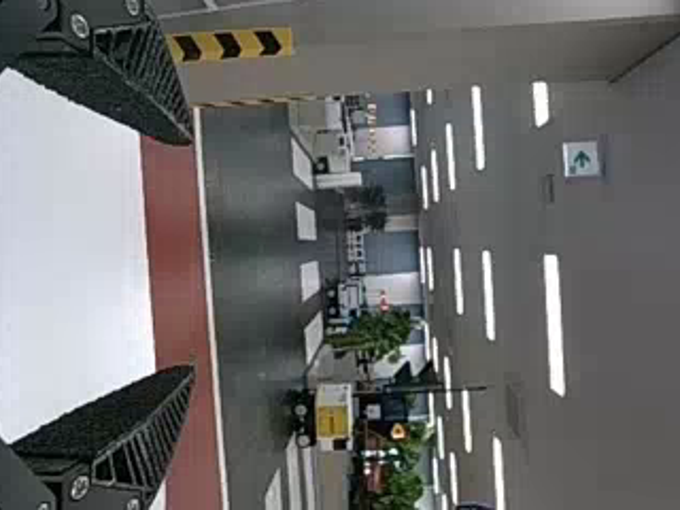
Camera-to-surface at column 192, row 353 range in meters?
The camera is 2.85 metres from the surface at column 192, row 353.
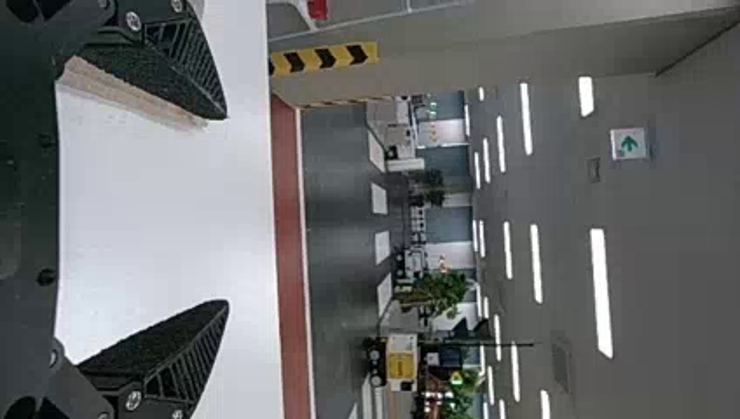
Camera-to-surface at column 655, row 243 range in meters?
The camera is 2.82 metres from the surface at column 655, row 243.
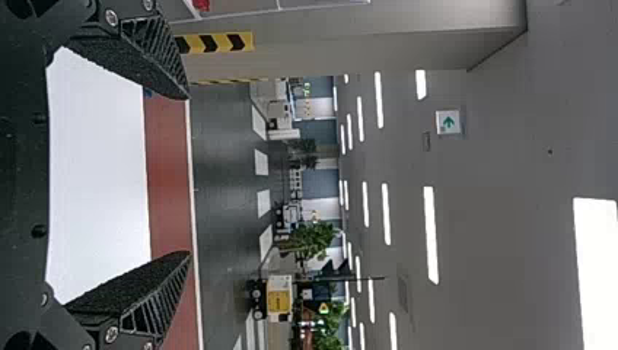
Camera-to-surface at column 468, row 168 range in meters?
The camera is 3.09 metres from the surface at column 468, row 168.
